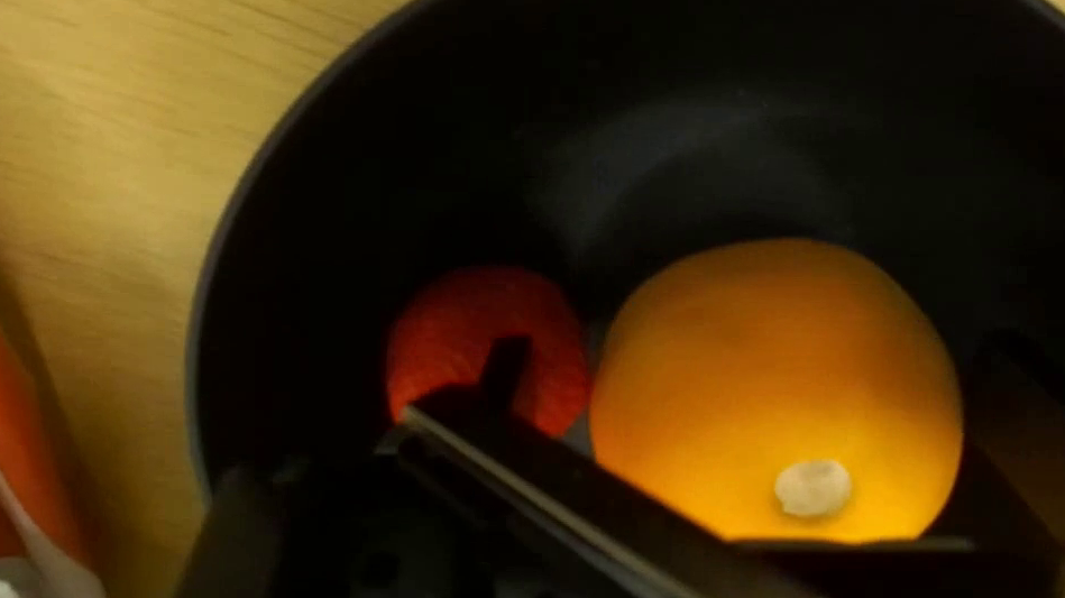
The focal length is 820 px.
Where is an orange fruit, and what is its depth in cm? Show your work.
Position in the image: (778, 371)
Endpoints: (593, 384), (958, 395)
Size in the image = sqrt((958 - 593)**2 + (395 - 384)**2) = 365 px
Actual size ~ 6.7 cm
Distance from the camera = focal length * actual size / size in the image = 820 * 6.7 / 365 = 15.1 cm
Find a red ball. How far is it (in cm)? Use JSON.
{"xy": [484, 304], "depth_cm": 16.1}
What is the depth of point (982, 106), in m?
0.153
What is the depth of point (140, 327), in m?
0.202
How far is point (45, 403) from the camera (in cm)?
21.0
